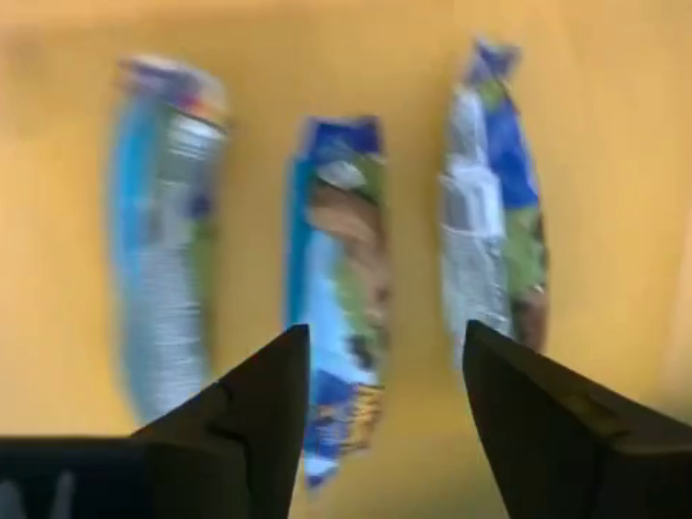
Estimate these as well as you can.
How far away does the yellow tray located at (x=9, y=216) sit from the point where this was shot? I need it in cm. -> roughly 15.3 cm
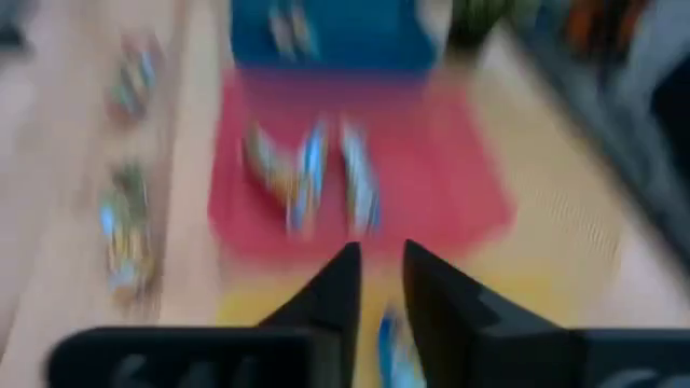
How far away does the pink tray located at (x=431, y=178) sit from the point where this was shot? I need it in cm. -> roughly 38.4 cm
